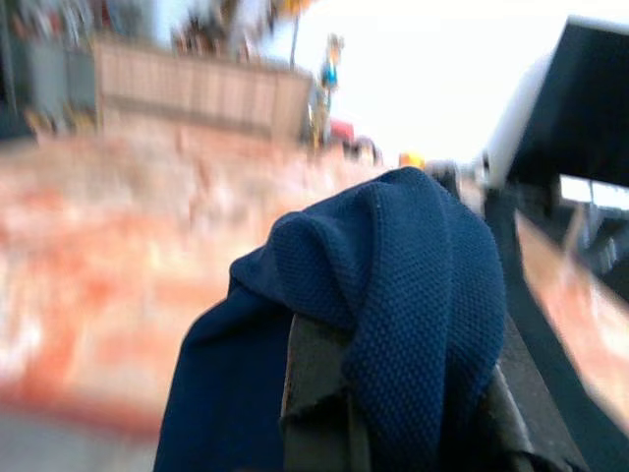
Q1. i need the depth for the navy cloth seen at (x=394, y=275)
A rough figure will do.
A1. 6 cm or so.

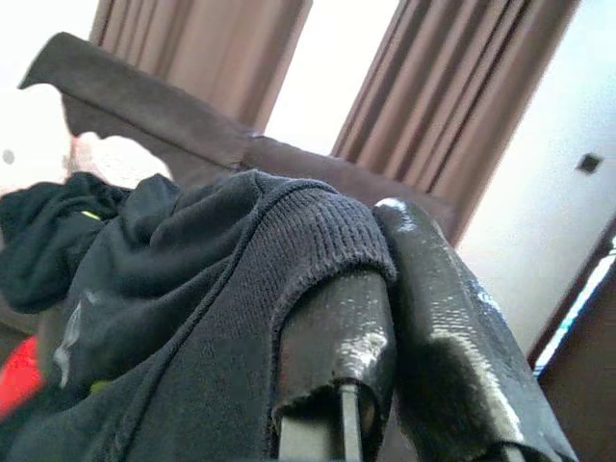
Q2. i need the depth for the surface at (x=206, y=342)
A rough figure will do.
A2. 10 cm or so.

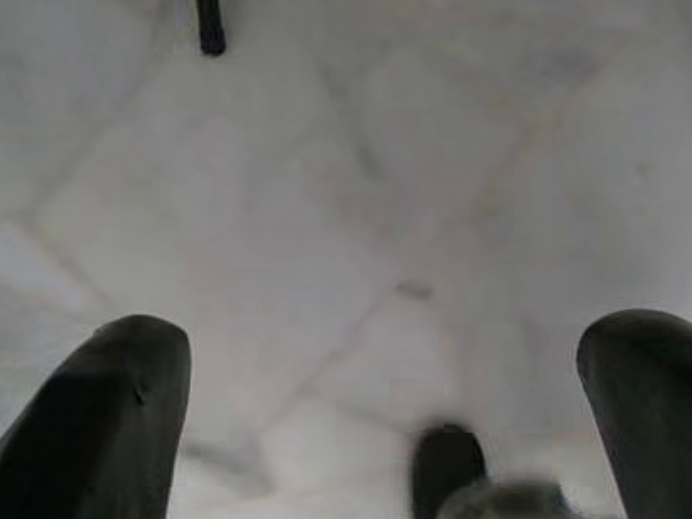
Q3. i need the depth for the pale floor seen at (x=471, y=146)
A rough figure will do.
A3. 64 cm or so.

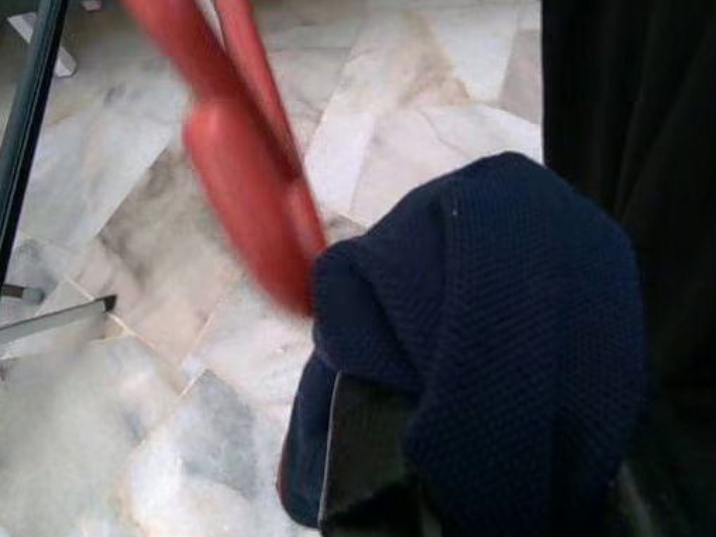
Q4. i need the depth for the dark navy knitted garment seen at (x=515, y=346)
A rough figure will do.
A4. 6 cm or so.

